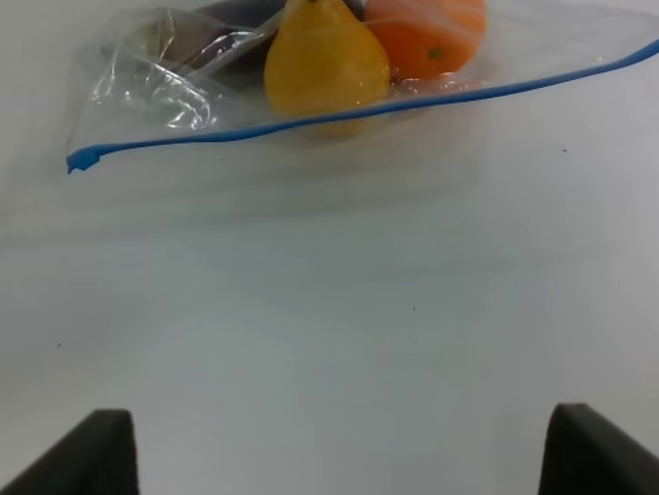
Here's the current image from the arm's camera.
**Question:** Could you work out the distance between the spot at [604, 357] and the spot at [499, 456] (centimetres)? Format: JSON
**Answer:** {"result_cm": 8.6}

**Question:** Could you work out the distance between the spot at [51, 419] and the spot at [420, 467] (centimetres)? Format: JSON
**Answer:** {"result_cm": 17.9}

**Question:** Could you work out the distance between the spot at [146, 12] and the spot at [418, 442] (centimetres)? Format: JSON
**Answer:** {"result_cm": 35.2}

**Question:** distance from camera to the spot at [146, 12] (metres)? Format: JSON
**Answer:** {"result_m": 0.550}

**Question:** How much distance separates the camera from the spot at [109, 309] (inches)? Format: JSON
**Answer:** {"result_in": 16.3}

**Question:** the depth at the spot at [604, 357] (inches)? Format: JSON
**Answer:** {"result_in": 16.5}

